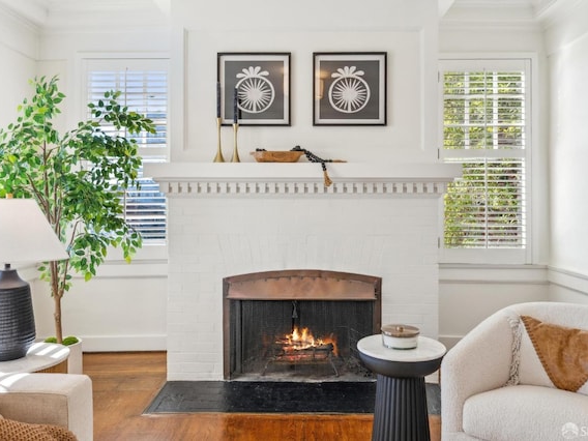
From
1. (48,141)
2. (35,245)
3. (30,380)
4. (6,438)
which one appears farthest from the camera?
(48,141)

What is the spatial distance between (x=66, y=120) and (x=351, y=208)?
254 cm

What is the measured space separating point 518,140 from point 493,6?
1.10 meters

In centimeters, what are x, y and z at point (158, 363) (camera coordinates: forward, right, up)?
(362, -107, -114)

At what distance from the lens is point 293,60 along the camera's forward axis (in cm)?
326

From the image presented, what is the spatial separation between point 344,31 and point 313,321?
2.07 meters

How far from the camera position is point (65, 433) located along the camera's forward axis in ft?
5.25

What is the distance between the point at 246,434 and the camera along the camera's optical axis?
249 cm

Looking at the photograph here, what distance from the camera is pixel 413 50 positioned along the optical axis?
323 centimetres

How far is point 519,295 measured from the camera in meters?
3.74

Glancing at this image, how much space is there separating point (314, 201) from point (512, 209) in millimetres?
1757

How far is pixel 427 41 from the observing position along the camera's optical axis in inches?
126

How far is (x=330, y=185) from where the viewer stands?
3118 millimetres

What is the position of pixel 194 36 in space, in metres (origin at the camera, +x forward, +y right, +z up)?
(3.25, -0.71, 1.31)

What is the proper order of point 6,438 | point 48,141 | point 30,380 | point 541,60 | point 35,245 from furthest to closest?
point 541,60 > point 48,141 > point 35,245 > point 30,380 > point 6,438

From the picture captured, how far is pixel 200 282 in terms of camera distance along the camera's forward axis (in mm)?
3213

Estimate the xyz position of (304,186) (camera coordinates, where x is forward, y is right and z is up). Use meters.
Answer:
(3.14, 0.08, 0.23)

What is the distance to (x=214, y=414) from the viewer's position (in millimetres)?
2724

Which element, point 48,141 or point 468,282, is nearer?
point 48,141

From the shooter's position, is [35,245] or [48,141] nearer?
[35,245]

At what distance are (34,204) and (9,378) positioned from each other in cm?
84

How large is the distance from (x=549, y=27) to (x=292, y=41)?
2.13 metres
